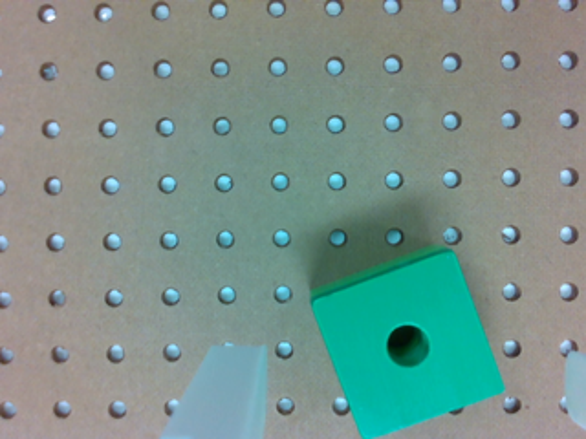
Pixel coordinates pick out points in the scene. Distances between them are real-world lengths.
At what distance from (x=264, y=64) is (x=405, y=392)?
0.149 metres

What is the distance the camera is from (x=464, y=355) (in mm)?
220

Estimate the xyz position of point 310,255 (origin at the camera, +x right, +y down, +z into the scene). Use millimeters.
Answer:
(7, 17, 250)

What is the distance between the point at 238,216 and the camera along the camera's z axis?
0.250 meters

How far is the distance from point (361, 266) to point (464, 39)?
109 mm

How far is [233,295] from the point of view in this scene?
0.833ft

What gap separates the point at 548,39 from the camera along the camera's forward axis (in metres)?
0.245

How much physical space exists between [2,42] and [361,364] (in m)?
0.208

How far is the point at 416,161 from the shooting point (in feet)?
0.814

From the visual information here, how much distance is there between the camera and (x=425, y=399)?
22.1 cm

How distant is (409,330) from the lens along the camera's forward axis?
0.245 meters

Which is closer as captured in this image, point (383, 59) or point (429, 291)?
point (429, 291)

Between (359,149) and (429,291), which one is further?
(359,149)

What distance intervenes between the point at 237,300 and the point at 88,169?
0.088 meters

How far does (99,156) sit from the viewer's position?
0.822 ft

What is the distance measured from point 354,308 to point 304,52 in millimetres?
113

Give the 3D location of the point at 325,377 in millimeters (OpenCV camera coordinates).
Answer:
(14, 72, 253)

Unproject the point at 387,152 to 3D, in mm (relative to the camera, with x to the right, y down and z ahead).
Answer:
(41, -29, 248)

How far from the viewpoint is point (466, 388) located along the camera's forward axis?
221 mm

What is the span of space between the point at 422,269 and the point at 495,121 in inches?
3.08

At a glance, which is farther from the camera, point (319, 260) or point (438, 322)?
point (319, 260)
